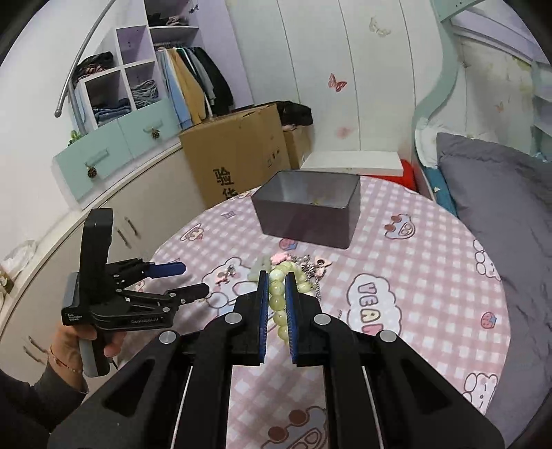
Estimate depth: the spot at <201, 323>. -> 23.0 cm
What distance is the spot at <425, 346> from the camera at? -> 14.5 cm
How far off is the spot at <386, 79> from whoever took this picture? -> 96.1 cm
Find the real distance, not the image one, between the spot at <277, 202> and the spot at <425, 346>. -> 24.9 cm
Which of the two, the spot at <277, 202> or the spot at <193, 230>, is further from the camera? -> the spot at <193, 230>
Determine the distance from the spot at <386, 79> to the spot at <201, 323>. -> 147.1 cm
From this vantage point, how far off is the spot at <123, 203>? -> 77.6 cm
